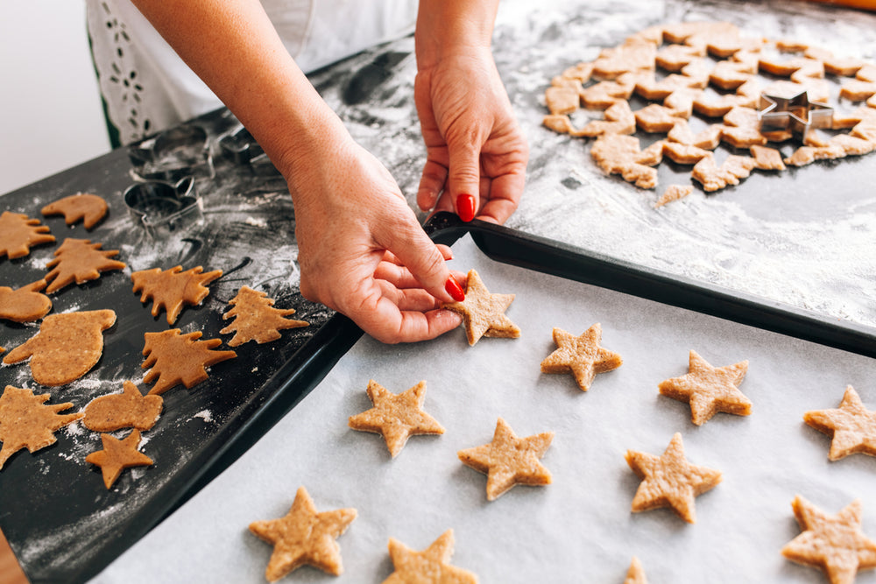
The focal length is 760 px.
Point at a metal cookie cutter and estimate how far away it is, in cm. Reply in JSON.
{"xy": [164, 206], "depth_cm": 58.9}
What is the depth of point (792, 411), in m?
0.437
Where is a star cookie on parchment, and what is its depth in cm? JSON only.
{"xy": [396, 416], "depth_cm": 44.1}
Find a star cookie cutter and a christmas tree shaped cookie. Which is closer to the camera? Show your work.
Star cookie cutter: pixel (793, 114), depth ≈ 65.0 cm
Christmas tree shaped cookie: pixel (257, 318), depth ≈ 50.5 cm
Compare the depths: 50.5 < 65.0
Closer: christmas tree shaped cookie
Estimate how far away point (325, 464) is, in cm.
42.8
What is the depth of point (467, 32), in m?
0.593
